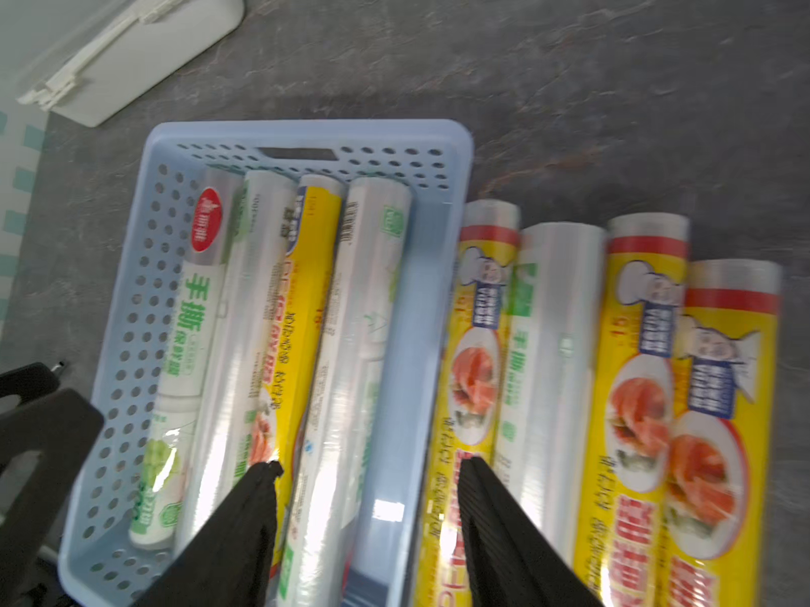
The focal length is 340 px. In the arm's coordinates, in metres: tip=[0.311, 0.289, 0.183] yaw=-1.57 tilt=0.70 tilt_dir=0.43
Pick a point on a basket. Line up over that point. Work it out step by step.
Basket: pixel (420, 153)
Spot straight below the gripper: (423, 425)
Gap right in the image ≈ 0.000 m
Gap up in the image ≈ 0.151 m
Image right, in the arm's axes = (cos(yaw), sin(yaw)) = (cos(-1.57), sin(-1.57)) = (0.001, -1.000)
Image up, in the arm's axes = (-sin(yaw), cos(yaw)) = (1.000, 0.001)
Move = gap right × image right + gap up × image up = 0.000 × (0.001, -1.000) + 0.151 × (1.000, 0.001) = (0.151, 0.000) m
Target = tip + move = (0.311, 0.289) + (0.151, 0.000) = (0.462, 0.289) m
Distance to move = √(0.151² + 0.000²) = 0.151 m
Already lined up (within 0.02 m)? 0.151 ≥ 0.02, so no
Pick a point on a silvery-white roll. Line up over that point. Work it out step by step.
Silvery-white roll: pixel (559, 272)
Spot straight below the gripper: (423, 425)
Gap right in the image ≈ 0.076 m
Gap up in the image ≈ 0.080 m
Image right, in the arm's axes = (cos(yaw), sin(yaw)) = (cos(-1.57), sin(-1.57)) = (0.001, -1.000)
Image up, in the arm's axes = (-sin(yaw), cos(yaw)) = (1.000, 0.001)
Move = gap right × image right + gap up × image up = 0.076 × (0.001, -1.000) + 0.080 × (1.000, 0.001) = (0.080, -0.076) m
Target = tip + move = (0.311, 0.289) + (0.080, -0.076) = (0.391, 0.213) m
Distance to move = √(0.080² + (-0.076)²) = 0.110 m
Already lined up (within 0.02 m)? 0.110 ≥ 0.02, so no
